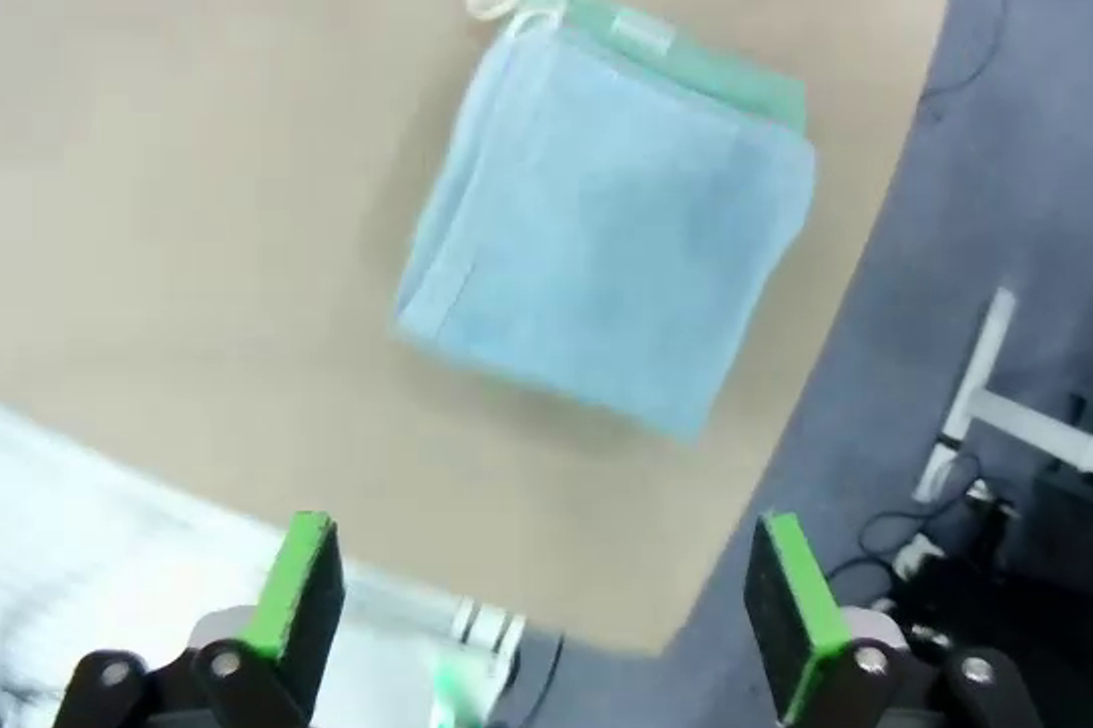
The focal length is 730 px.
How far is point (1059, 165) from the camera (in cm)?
137.1
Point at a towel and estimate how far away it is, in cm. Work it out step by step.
Position in the image: (611, 216)
Endpoints: (448, 159), (752, 310)
Size in the image = √((752 - 448)² + (310 - 159)²) = 339 px
True size ≈ 17.4 cm
Depth = focal length × true size / size in the image = 730 × 17.4 / 339 = 37.5 cm
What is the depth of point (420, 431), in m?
0.418
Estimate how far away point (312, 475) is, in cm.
41.5
